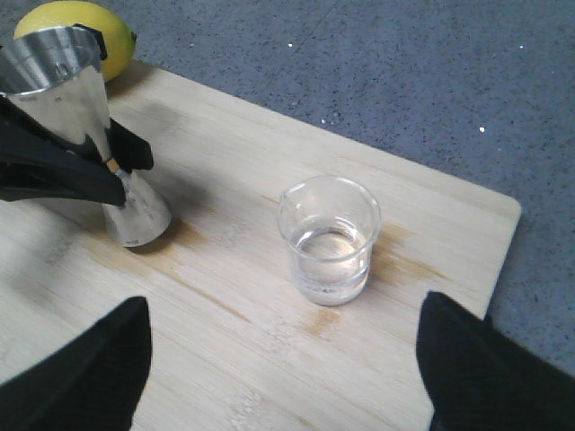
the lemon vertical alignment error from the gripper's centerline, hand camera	Up 0.086 m.
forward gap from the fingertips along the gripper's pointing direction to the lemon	0.251 m.
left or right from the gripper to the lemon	Left.
